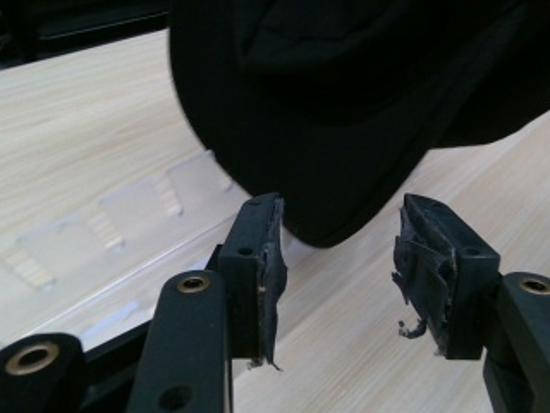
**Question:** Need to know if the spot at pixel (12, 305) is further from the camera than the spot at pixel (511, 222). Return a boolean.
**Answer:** false

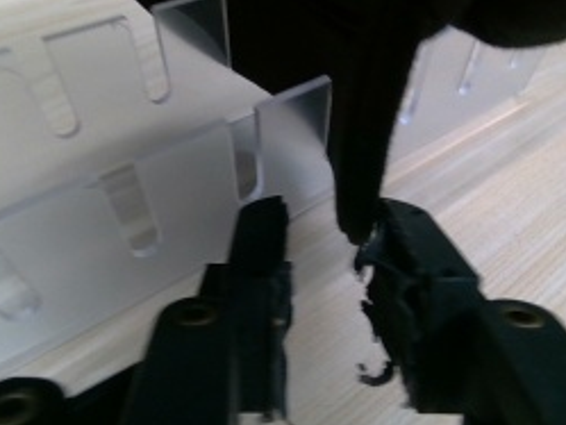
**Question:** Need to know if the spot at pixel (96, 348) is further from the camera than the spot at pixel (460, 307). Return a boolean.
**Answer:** true

